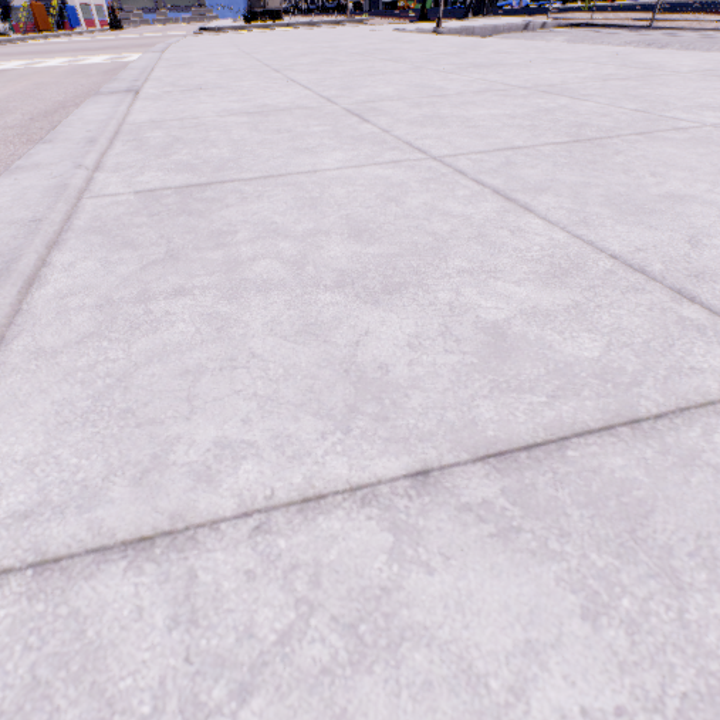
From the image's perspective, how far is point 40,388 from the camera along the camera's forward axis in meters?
0.69

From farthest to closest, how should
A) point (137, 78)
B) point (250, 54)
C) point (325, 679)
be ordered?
1. point (250, 54)
2. point (137, 78)
3. point (325, 679)

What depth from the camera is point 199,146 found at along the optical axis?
78.8 inches

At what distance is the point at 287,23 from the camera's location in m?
27.6

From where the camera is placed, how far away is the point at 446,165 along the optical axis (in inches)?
65.6

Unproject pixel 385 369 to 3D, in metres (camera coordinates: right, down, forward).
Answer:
(0.04, 0.02, 0.73)

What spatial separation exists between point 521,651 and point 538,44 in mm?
7232

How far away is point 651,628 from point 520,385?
0.34 metres

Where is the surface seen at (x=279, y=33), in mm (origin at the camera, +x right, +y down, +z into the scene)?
(-2416, -9499, 13365)

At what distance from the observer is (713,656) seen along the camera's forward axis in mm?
409

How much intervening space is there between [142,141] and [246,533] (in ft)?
7.37

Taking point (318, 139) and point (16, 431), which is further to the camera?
point (318, 139)

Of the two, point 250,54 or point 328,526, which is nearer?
point 328,526

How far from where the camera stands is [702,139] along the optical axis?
6.13ft

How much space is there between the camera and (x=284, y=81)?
3.83 metres

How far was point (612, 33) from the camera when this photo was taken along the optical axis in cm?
958

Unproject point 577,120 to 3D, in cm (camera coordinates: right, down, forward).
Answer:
(100, -111, 223)

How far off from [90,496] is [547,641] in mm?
515

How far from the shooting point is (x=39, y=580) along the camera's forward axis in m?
0.44

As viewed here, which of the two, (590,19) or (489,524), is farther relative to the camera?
(590,19)

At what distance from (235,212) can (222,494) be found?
101 centimetres

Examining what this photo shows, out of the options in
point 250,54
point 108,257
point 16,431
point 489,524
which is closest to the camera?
point 489,524

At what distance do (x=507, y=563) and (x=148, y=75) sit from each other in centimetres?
566
